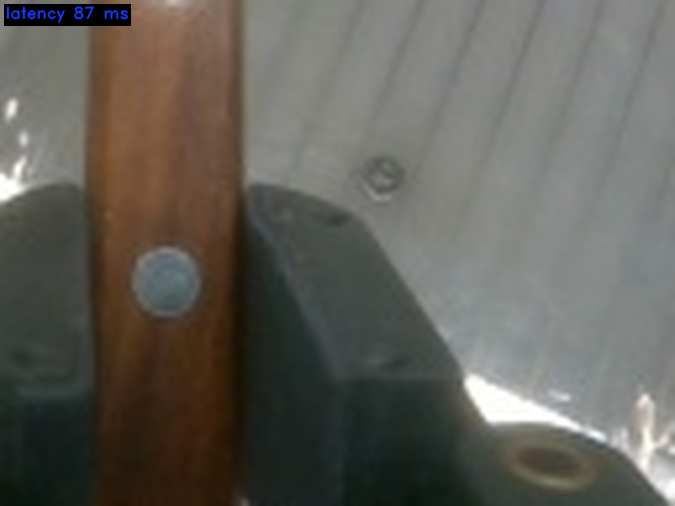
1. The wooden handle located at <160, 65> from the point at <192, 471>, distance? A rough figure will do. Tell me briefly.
Roughly 31 millimetres in a straight line.
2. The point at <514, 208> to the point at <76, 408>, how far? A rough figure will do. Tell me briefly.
Somewhere around 158 millimetres.
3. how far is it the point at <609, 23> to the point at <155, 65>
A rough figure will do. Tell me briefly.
Looks like 158 millimetres.
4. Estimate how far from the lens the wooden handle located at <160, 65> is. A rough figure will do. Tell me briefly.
86 millimetres or so.
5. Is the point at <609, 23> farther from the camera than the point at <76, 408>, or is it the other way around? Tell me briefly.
The more distant is the point at <609, 23>.
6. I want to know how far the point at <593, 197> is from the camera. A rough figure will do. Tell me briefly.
Somewhere near 219 millimetres.
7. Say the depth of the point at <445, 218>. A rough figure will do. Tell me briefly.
It's about 214 millimetres away.
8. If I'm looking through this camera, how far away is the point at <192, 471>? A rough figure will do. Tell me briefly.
87 millimetres.
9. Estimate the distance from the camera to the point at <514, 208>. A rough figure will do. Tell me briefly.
It's roughly 217 millimetres from the lens.
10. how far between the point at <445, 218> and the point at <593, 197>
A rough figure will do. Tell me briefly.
Approximately 26 millimetres.
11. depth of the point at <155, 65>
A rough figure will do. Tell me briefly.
It's 86 millimetres away.
